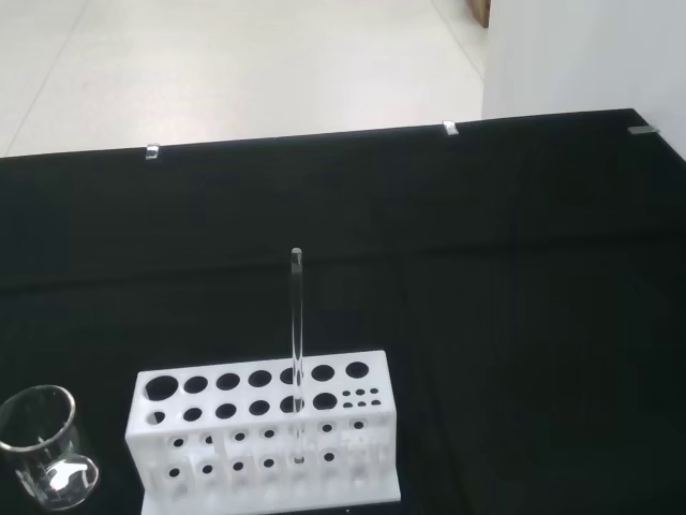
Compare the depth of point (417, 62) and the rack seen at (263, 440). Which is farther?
point (417, 62)
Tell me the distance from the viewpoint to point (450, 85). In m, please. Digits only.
2.925
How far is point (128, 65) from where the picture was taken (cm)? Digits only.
309.9
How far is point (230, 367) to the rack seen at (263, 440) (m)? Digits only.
0.072
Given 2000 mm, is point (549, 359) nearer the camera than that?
yes
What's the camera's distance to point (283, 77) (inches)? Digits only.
117.9
